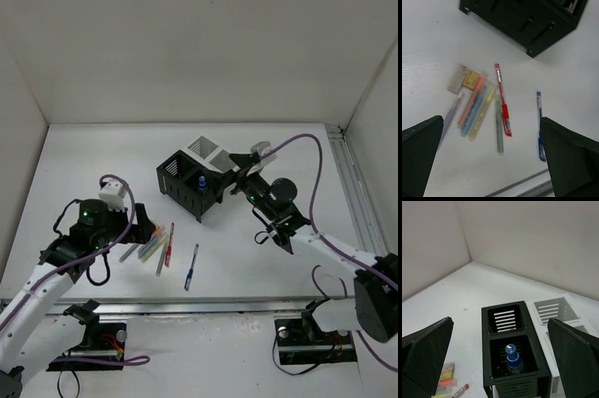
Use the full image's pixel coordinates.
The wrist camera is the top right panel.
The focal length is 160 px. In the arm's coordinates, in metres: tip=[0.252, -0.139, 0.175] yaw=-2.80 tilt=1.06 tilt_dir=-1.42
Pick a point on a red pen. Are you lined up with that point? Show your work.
Red pen: pixel (502, 103)
Spot straight below the gripper: (466, 121)
Gap right in the picture ≈ 0.071 m
Gap up in the picture ≈ 0.038 m
Picture right, in the arm's axes = (cos(yaw), sin(yaw)) = (cos(-2.80), sin(-2.80)) = (-0.942, -0.335)
Picture up, in the arm's axes = (-sin(yaw), cos(yaw)) = (0.335, -0.942)
Move = gap right × picture right + gap up × picture up = 0.071 × (-0.942, -0.335) + 0.038 × (0.335, -0.942) = (-0.054, -0.060) m
Target = tip + move = (0.252, -0.139) + (-0.054, -0.060) = (0.198, -0.199) m
Distance to move = √((-0.054)² + (-0.060)²) = 0.081 m
Lined up (within 0.02 m)? 0.081 ≥ 0.02, so no
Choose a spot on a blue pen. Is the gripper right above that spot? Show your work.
Blue pen: pixel (540, 110)
Spot straight below the gripper: (466, 121)
Gap right in the picture ≈ 0.158 m
Gap up in the picture ≈ 0.027 m
Picture right, in the arm's axes = (cos(yaw), sin(yaw)) = (cos(-2.80), sin(-2.80)) = (-0.942, -0.335)
Picture up, in the arm's axes = (-sin(yaw), cos(yaw)) = (0.335, -0.942)
Move = gap right × picture right + gap up × picture up = 0.158 × (-0.942, -0.335) + 0.027 × (0.335, -0.942) = (-0.140, -0.078) m
Target = tip + move = (0.252, -0.139) + (-0.140, -0.078) = (0.112, -0.217) m
Distance to move = √((-0.140)² + (-0.078)²) = 0.160 m
Lined up (within 0.02 m)? 0.160 ≥ 0.02, so no
